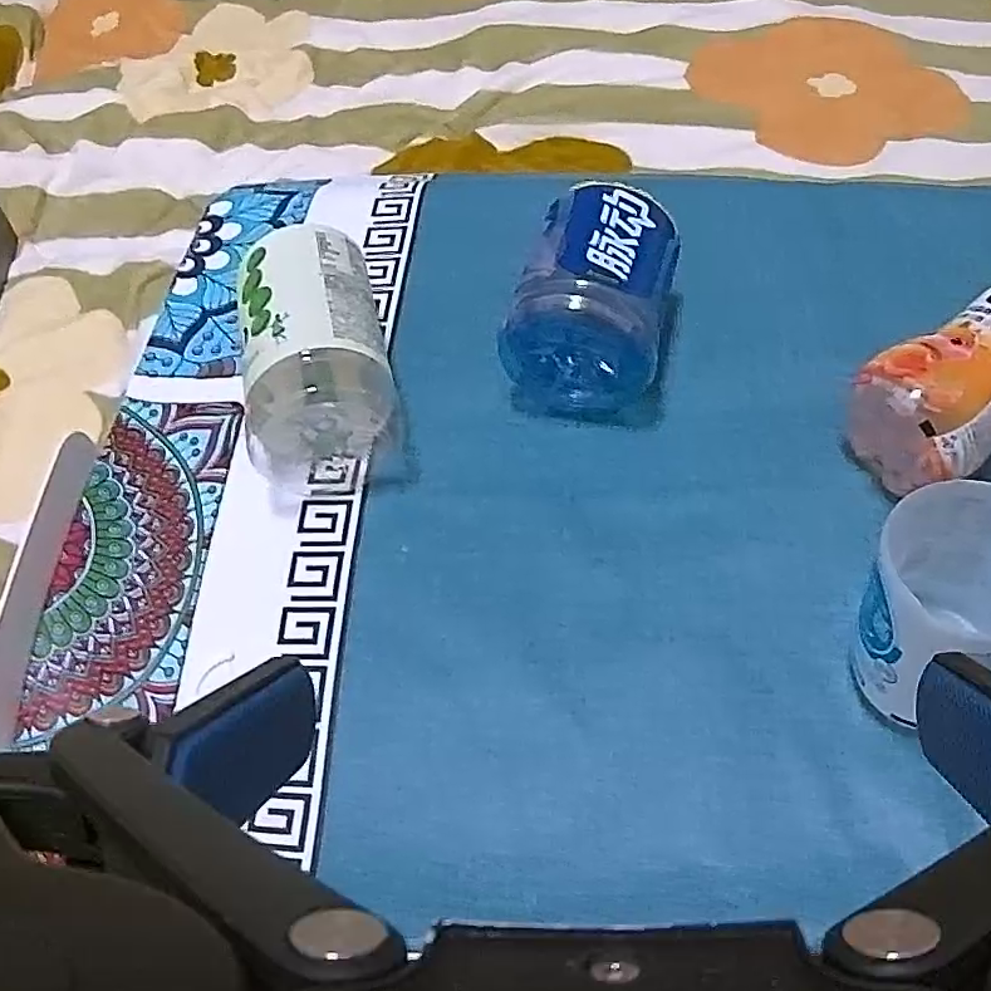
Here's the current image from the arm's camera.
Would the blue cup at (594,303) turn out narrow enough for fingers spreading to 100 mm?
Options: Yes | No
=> Yes
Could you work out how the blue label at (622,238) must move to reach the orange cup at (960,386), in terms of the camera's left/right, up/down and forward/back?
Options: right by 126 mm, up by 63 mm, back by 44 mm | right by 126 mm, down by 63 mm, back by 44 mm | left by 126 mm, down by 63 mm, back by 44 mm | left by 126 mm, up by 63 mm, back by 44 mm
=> right by 126 mm, down by 63 mm, back by 44 mm
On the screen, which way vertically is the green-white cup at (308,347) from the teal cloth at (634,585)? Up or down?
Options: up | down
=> up
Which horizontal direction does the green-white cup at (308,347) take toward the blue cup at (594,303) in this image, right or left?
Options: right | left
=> right
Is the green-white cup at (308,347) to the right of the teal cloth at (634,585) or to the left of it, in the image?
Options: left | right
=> left
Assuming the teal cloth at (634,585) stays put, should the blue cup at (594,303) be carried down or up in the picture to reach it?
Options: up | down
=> down
